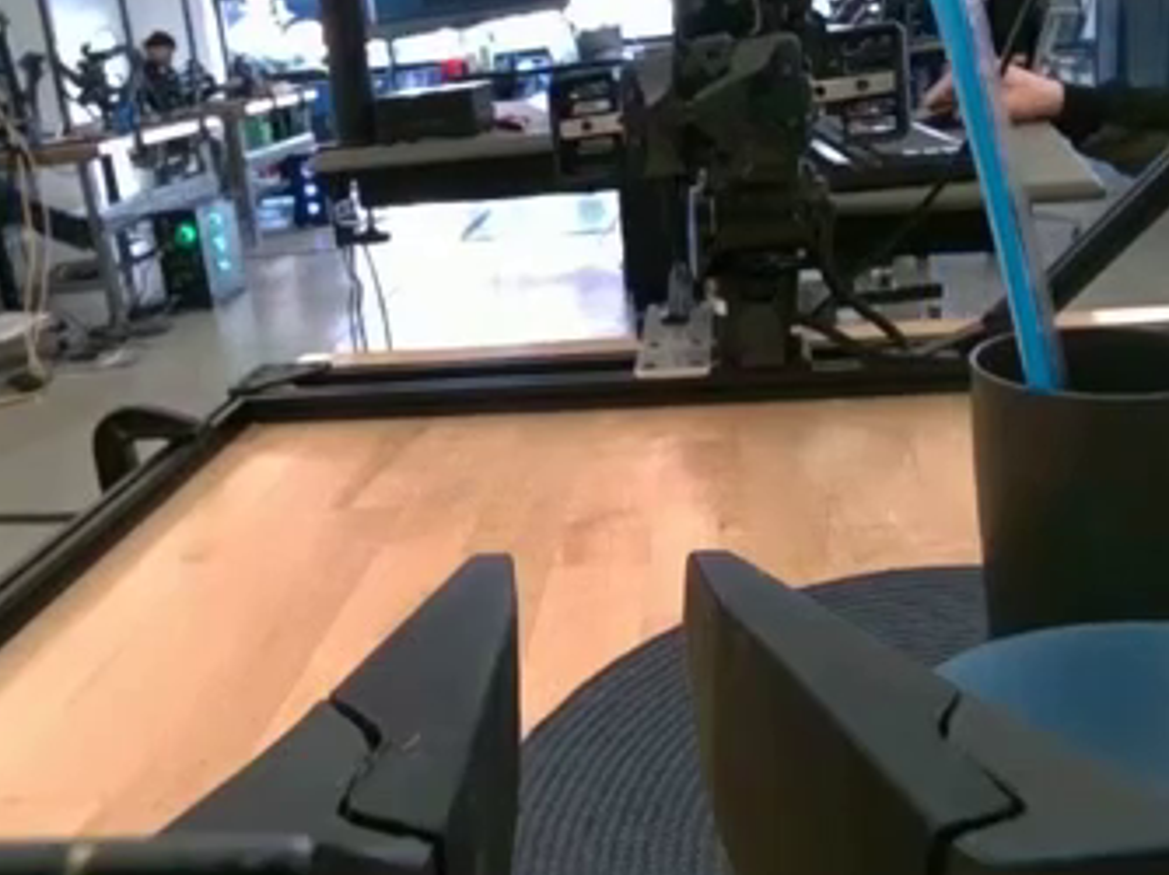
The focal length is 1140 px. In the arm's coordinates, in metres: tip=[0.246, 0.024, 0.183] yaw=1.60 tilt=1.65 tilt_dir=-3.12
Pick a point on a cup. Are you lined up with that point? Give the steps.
Cup: pixel (1100, 456)
Where the gripper would land if lowered straight down: below the image
Offset right in the image: about 0.158 m
Offset up in the image: about 0.205 m
Image right, in the arm's axes = (cos(yaw), sin(yaw)) = (cos(1.60), sin(1.60)) = (-0.029, 1.000)
Image up, in the arm's axes = (-sin(yaw), cos(yaw)) = (-1.000, -0.029)
Move = offset right * image right + offset up * image up = 0.158 * (-0.029, 1.000) + 0.205 * (-1.000, -0.029) = (-0.210, 0.152) m
Goal = tip + move = (0.246, 0.024) + (-0.210, 0.152) = (0.036, 0.176) m
Length of the move = sqrt((-0.210)^2 + 0.152^2) = 0.259 m
Lined up (within 0.02 m)? 0.259 >= 0.02, so no
